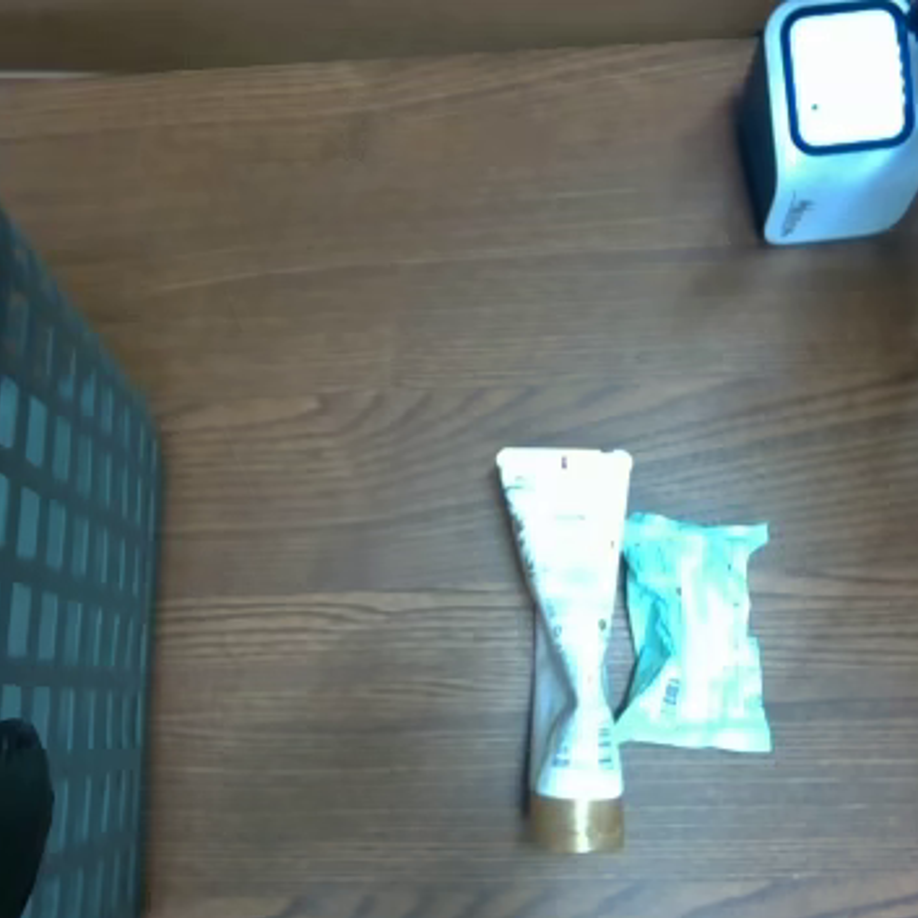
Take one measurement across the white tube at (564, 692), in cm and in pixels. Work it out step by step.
Actual size ≈ 20.8 cm
Opposite edges: (564, 451), (564, 849)
Size in pixels = 849 - 451 = 398 px
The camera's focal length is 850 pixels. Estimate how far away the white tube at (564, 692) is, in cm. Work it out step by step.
Depth = focal length · actual size / size in pixels = 850 · 20.8 / 398 = 44.4 cm
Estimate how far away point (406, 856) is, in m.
0.455
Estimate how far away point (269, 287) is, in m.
0.550
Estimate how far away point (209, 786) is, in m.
0.469
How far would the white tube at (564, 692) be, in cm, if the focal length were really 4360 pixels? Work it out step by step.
Depth = focal length · actual size / size in pixels = 4360 · 20.8 / 398 = 227.9 cm
